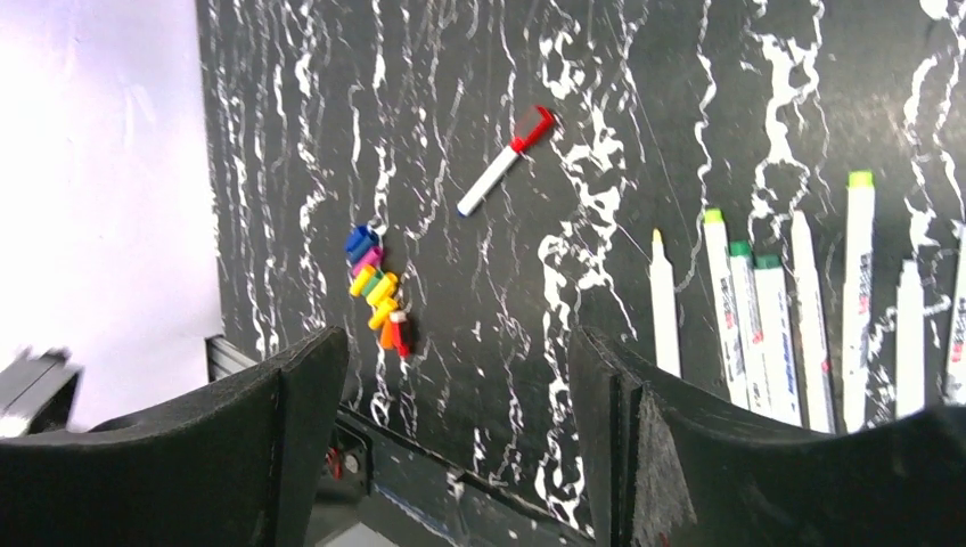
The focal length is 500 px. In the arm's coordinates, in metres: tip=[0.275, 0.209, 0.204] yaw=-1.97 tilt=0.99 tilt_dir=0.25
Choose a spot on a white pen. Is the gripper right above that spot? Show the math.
White pen: at (662, 270)
Going straight down, the gripper lands at: (682, 272)
Error right in the picture ≈ -0.010 m
Error up in the picture ≈ 0.000 m
Picture right, in the arm's axes = (cos(yaw), sin(yaw)) = (cos(-1.97), sin(-1.97)) = (-0.389, -0.921)
Picture up, in the arm's axes = (-sin(yaw), cos(yaw)) = (0.921, -0.389)
Move = error right · picture right + error up · picture up = -0.010 · (-0.389, -0.921) + 0.000 · (0.921, -0.389) = (0.004, 0.009) m
New position = tip + move = (0.275, 0.209) + (0.004, 0.009) = (0.279, 0.218) m
Distance to move = √(0.004² + 0.009²) = 0.010 m
Lined up (within 0.02 m)? 0.010 < 0.02, so yes
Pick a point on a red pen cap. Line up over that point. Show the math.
Red pen cap: at (534, 122)
Going straight down, the gripper lands at: (682, 272)
Error right in the picture ≈ -0.098 m
Error up in the picture ≈ 0.093 m
Picture right, in the arm's axes = (cos(yaw), sin(yaw)) = (cos(-1.97), sin(-1.97)) = (-0.389, -0.921)
Picture up, in the arm's axes = (-sin(yaw), cos(yaw)) = (0.921, -0.389)
Move = error right · picture right + error up · picture up = -0.098 · (-0.389, -0.921) + 0.093 · (0.921, -0.389) = (0.124, 0.054) m
New position = tip + move = (0.275, 0.209) + (0.124, 0.054) = (0.399, 0.263) m
Distance to move = √(0.124² + 0.054²) = 0.135 m
Already lined up (within 0.02 m)? 0.135 ≥ 0.02, so no
